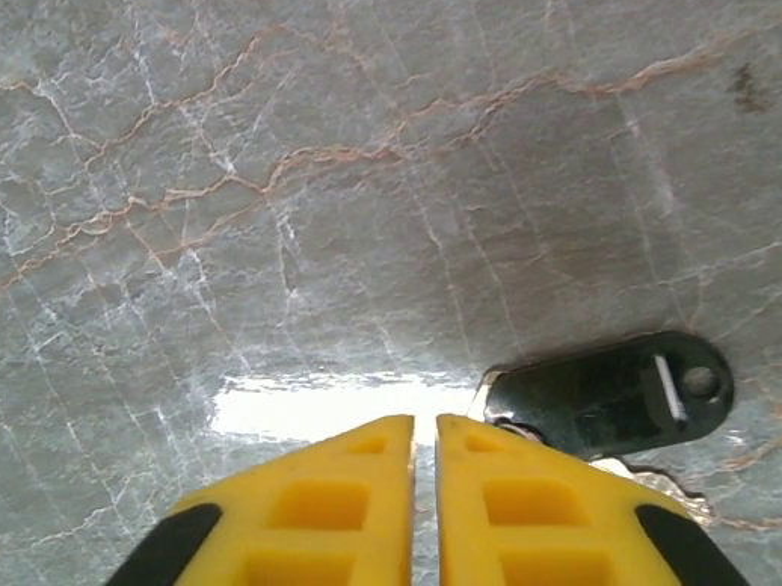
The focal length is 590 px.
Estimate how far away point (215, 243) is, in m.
0.131
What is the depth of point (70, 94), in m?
0.133
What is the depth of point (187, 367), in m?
0.138
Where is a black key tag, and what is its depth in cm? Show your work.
Location: (616, 397)
Edges: (598, 344), (620, 456)
Size in pixels = √((620 - 598)² + (456 - 344)²) = 114 px
True size ≈ 2.3 cm
Distance from the camera = focal length · true size / size in pixels = 590 · 2.3 / 114 = 11.9 cm
